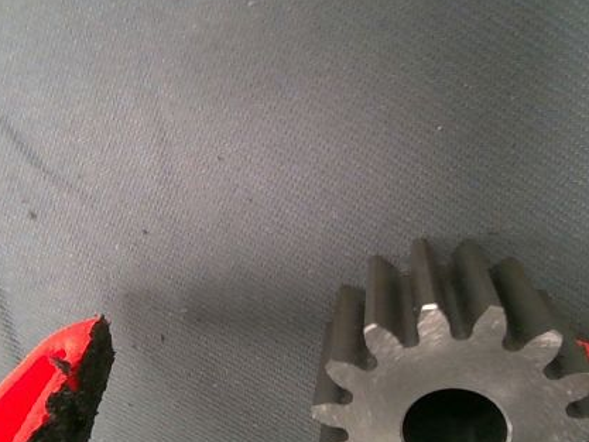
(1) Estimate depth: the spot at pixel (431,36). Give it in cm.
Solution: 8.6 cm
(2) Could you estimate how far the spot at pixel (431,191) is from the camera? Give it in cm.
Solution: 9.5 cm
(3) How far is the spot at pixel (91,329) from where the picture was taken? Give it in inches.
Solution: 3.3 in
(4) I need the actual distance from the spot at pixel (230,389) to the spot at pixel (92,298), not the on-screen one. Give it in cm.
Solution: 3.5 cm
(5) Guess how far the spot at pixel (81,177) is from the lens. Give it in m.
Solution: 0.105 m
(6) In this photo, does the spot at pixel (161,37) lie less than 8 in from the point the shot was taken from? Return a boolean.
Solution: true
